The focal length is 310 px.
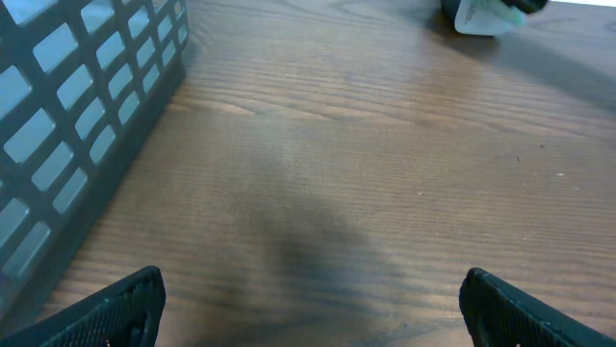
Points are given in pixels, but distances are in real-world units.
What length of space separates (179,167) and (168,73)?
89 millimetres

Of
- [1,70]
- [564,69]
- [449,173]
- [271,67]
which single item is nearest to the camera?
[1,70]

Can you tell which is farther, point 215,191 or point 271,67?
point 271,67

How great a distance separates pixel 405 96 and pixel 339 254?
200 mm

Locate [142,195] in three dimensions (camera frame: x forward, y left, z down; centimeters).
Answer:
(23.5, 12.6, 1.6)

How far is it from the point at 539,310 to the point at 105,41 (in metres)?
0.230

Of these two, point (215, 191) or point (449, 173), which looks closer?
point (215, 191)

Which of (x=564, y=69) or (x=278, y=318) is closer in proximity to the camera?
(x=278, y=318)

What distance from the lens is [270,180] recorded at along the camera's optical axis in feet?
0.831

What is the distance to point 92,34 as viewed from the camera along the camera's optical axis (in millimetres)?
164

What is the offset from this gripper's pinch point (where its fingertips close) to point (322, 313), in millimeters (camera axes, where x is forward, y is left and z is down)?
(100, -9, 54)

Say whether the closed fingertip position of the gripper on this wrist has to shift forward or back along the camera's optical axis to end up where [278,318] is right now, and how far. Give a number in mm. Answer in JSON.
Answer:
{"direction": "forward", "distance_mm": 96}

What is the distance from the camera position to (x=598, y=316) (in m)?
0.209

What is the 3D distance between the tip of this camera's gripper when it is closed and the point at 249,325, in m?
0.115

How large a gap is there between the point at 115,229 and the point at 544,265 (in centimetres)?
31.1

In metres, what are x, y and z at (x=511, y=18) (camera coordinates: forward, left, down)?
(0.417, -0.271, -0.209)

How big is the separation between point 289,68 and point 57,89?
0.237 meters

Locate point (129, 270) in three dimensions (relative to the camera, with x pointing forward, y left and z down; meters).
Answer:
(0.201, 0.117, 0.062)

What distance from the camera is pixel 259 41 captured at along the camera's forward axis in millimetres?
377

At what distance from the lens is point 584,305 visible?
0.213 metres

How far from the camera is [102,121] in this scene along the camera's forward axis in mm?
187

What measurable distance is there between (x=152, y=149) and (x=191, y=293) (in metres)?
0.129

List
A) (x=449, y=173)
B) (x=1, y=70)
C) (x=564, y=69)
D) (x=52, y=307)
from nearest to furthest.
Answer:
1. (x=1, y=70)
2. (x=52, y=307)
3. (x=449, y=173)
4. (x=564, y=69)

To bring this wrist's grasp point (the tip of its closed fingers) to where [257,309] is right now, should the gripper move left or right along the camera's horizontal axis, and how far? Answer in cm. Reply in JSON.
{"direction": "left", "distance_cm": 3.2}

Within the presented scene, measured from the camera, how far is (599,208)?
0.871 ft

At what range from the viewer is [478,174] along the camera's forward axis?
10.93 inches

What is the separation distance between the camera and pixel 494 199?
26.2cm
